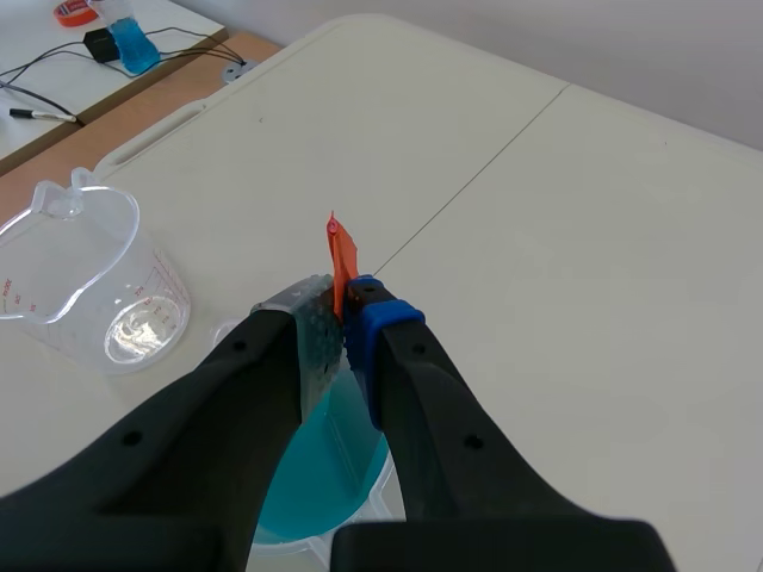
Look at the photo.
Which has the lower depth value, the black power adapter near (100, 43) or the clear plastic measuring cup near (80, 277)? clear plastic measuring cup
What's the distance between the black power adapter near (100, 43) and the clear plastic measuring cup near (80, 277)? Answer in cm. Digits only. 80.4
